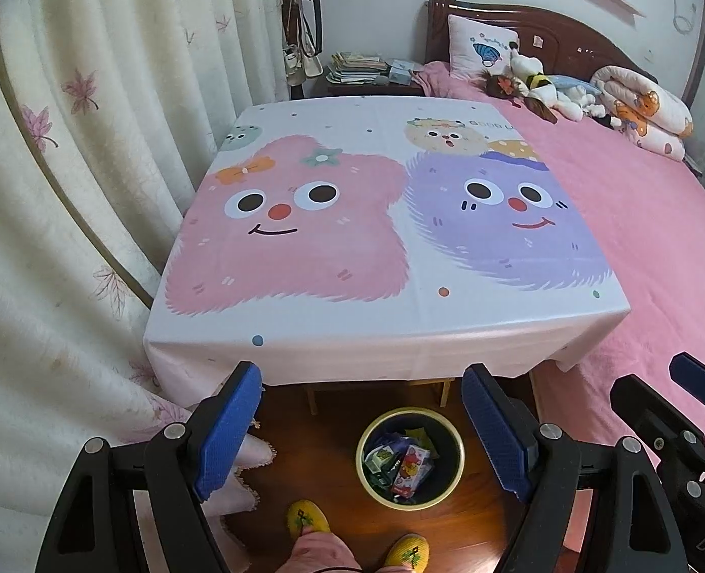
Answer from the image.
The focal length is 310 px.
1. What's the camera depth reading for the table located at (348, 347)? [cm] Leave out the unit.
36.2
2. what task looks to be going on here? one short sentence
Someone seems to be clearing or tidying the table, with wrappers in the bin below.
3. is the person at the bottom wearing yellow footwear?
Yes, both shoes are yellow.
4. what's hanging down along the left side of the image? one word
Curtain
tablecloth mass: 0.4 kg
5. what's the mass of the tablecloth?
0.4 kg
